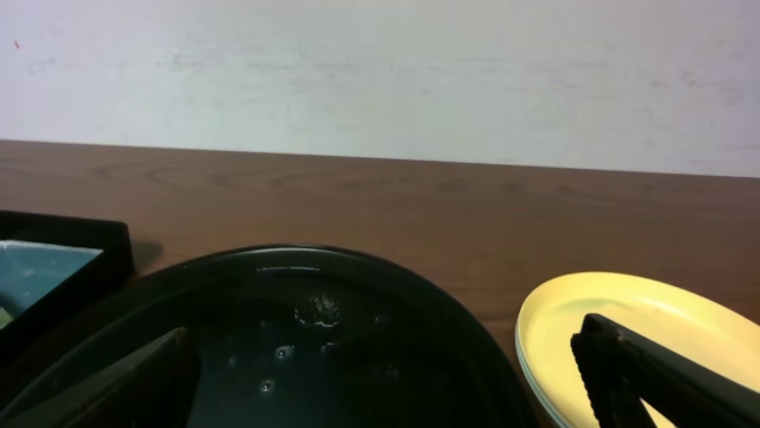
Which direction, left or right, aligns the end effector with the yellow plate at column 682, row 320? Right.
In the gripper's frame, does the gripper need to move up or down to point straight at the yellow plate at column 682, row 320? Down.
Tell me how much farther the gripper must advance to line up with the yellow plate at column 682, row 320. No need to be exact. 174 mm.
